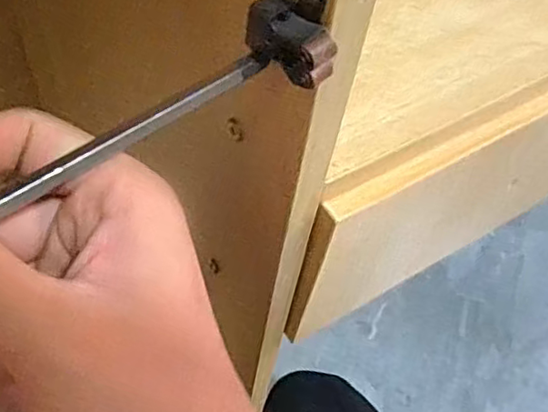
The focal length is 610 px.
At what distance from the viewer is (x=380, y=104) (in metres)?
0.281

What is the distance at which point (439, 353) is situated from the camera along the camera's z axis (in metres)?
1.006

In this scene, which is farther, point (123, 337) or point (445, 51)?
point (445, 51)

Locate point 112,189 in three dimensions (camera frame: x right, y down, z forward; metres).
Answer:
(-0.044, -0.004, 0.161)

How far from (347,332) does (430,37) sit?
0.753 m

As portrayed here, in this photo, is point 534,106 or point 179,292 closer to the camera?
point 179,292

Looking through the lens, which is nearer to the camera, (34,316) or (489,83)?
(34,316)

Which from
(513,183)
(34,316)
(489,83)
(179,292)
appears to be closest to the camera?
(34,316)

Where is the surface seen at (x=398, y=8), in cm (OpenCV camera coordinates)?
(6.4, -10.3, 32.0)

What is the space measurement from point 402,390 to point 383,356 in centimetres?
5.7

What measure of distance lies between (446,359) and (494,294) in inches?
5.98

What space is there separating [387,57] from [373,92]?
0.027m

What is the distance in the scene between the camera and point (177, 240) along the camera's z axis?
6.51 inches

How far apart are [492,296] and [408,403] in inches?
9.62

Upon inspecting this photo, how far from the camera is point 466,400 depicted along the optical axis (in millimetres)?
965

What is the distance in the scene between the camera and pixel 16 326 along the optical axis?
0.133 meters

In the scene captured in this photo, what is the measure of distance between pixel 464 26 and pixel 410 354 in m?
0.768

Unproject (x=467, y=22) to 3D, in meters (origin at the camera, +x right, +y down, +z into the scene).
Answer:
(0.097, -0.094, 0.318)

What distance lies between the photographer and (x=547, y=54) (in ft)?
1.007

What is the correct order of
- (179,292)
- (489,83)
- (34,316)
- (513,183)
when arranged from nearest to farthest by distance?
1. (34,316)
2. (179,292)
3. (489,83)
4. (513,183)

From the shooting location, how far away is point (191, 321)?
6.35 inches

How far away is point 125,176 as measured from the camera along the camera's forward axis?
0.536 ft

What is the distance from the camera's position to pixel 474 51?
1.002 feet
